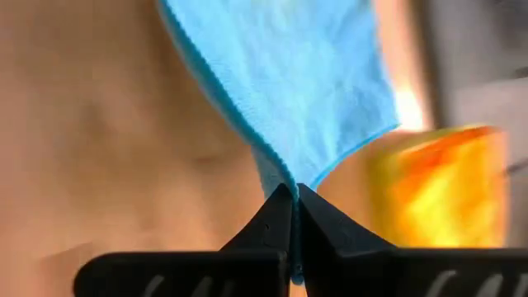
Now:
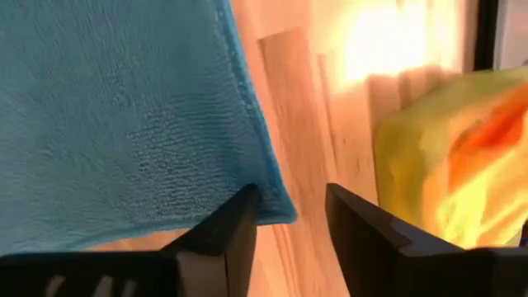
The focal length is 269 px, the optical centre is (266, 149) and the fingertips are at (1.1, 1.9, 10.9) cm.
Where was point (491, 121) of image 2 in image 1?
[429, 155]
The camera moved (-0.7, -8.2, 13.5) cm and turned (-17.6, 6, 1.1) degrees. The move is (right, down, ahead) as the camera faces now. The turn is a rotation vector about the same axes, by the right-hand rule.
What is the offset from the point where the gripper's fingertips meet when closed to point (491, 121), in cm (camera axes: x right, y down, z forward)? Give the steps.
In image 1: (429, 155)
Lens distortion: small
Corrected for the turn = (429, 155) rotated by (17.6, -6, -1.1) degrees = (398, 69)
Shift in x = 398 − 491 = -93 px
Pixels from centre = 398 − 266 = 132 px
Depth = (focal length × move right − pixels from centre × move ahead) / shift = (269 × (-0.7) − 132 × 13.5) / (-93) = (-188.3 − 1782) / (-93) = -1970.3 / (-93) = 21.2 cm
Right of the camera ≈ 18.0 cm
Down from the camera ≈ -2.2 cm
Offset = (right, down, depth) − fingertips = (18.0, -2.2, 21.2) − (1.1, 1.9, 10.9) = (16.9, -4.1, 10.3) cm
Between the fingers? no
